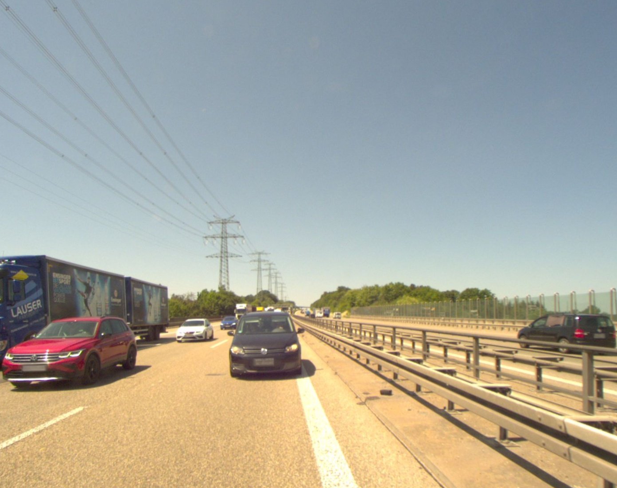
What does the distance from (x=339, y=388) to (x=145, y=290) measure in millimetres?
19799

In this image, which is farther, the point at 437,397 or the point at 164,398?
the point at 164,398

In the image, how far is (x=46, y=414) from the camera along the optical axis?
6.41 meters

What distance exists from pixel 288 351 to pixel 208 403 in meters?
2.89

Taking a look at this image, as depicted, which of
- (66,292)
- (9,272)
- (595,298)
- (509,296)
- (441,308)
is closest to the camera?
(9,272)

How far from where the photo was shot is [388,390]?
25.1ft

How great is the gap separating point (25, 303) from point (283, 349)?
373 inches

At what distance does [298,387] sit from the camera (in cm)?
855

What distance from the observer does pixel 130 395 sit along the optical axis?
26.3 feet

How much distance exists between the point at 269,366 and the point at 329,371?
2.60 meters

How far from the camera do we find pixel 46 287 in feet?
46.2

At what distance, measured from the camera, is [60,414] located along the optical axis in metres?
6.40

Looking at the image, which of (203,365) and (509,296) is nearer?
(203,365)

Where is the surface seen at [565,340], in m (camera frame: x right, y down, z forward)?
(10.20, 3.91, 16.54)

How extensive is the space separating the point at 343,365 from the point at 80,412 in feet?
22.7

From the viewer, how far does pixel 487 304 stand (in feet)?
158

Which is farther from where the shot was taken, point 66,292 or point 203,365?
point 66,292

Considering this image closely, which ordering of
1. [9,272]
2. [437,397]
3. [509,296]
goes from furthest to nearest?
[509,296] → [9,272] → [437,397]

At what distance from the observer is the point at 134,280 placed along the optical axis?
75.4ft

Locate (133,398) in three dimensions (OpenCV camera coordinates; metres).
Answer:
(-3.63, 3.14, 7.62)

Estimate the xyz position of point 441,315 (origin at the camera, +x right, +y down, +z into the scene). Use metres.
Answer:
(19.70, 11.01, 61.61)

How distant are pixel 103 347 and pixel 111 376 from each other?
1.62 metres

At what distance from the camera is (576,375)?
6.53 metres
